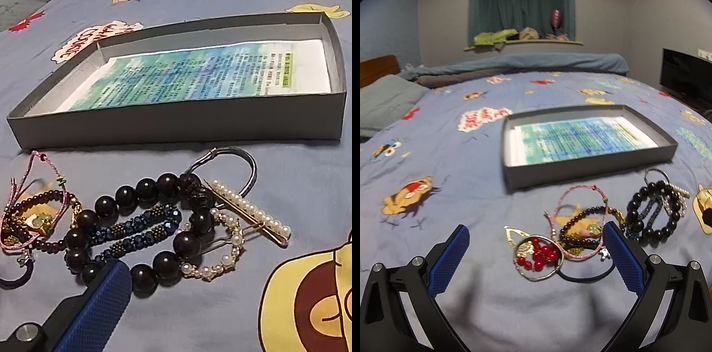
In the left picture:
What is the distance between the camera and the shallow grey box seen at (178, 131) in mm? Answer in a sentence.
From the viewpoint of this photo, the shallow grey box seen at (178, 131) is 232 millimetres away.
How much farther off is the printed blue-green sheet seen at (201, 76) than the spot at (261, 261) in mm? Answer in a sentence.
From the viewpoint, the printed blue-green sheet seen at (201, 76) is farther than the spot at (261, 261) by approximately 164 millimetres.
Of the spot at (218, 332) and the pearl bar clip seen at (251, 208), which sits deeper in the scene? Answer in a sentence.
Of the spot at (218, 332) and the pearl bar clip seen at (251, 208), the one sitting further away is the pearl bar clip seen at (251, 208).
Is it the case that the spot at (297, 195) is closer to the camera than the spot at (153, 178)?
yes
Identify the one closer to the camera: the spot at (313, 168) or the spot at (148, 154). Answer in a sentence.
Between the spot at (313, 168) and the spot at (148, 154), the one more in the foreground is the spot at (313, 168).
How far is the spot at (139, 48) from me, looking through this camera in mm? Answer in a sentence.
Relative to the camera, the spot at (139, 48) sits at a depth of 401 millimetres.
